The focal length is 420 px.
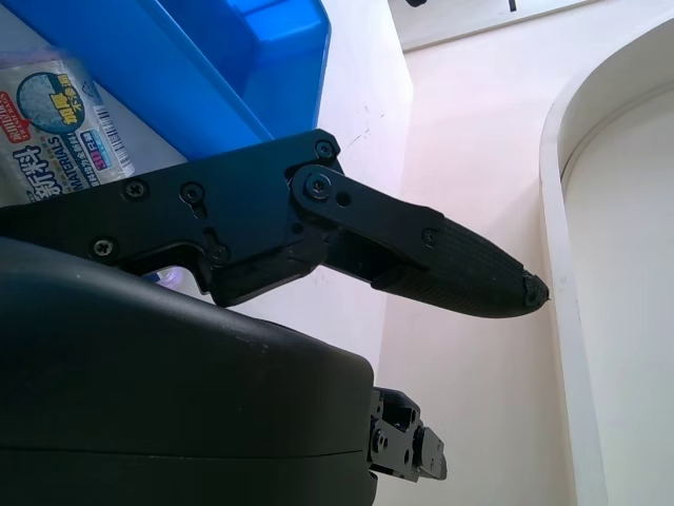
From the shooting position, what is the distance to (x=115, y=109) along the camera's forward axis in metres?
0.234

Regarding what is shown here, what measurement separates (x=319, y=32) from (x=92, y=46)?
183mm

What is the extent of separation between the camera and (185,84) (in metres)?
0.211

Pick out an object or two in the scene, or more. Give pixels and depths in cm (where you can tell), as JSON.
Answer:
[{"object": "packet", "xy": [58, 116]}, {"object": "tray wall", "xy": [199, 63], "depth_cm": 19.7}]

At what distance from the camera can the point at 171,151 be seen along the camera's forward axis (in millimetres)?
269

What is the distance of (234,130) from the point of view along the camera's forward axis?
24.3 cm

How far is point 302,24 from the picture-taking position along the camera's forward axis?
1.082 ft

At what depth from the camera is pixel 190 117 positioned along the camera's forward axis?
0.236m

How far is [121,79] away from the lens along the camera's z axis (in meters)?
0.215

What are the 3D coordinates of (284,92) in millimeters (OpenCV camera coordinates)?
(-48, -126, 323)

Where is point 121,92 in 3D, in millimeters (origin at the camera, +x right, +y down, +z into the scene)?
(-122, -88, 224)

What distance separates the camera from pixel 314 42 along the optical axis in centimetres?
33.0
